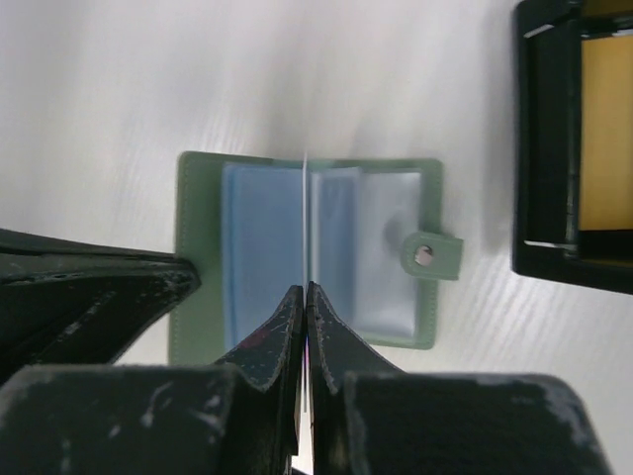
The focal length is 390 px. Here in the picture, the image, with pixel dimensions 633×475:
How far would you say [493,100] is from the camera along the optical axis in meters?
0.20

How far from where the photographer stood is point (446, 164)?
0.21 metres

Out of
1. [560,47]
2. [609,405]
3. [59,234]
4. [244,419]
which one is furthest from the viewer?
[59,234]

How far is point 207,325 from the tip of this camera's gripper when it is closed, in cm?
5.5

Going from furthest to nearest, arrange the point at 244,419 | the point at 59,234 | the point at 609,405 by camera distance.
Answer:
the point at 59,234, the point at 609,405, the point at 244,419

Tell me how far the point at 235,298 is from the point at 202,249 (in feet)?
0.09

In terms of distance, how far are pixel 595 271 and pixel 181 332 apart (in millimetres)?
170

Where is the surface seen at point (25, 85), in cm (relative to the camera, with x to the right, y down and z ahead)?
(-19.9, -10.6, 26.2)

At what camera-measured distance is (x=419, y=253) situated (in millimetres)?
207

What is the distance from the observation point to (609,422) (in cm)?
20.3

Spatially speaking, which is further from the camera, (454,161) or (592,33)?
(454,161)

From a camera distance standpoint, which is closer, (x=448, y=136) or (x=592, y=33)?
(x=592, y=33)

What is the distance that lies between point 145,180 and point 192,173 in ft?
0.36

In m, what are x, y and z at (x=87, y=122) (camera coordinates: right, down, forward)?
(-0.152, -0.079, 0.254)

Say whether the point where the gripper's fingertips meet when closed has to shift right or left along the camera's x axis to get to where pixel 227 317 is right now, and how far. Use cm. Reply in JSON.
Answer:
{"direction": "left", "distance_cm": 3.6}

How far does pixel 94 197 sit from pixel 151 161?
2.00 inches

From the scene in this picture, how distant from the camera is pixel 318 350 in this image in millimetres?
85

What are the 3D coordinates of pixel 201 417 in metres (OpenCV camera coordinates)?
(-0.009, 0.014, 0.031)

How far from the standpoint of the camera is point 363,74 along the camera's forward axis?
212 millimetres

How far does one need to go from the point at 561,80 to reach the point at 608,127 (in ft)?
0.11

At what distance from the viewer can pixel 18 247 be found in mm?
126

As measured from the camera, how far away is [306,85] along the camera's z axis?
22.0cm

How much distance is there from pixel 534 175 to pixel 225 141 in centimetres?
16.8

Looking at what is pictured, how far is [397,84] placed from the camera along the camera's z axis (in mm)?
209

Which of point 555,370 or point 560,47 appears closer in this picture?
point 560,47

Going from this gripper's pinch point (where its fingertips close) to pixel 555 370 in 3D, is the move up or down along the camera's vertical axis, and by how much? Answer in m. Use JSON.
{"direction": "down", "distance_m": 0.050}

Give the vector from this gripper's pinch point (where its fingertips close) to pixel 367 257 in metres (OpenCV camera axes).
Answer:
(0.033, -0.011, 0.072)
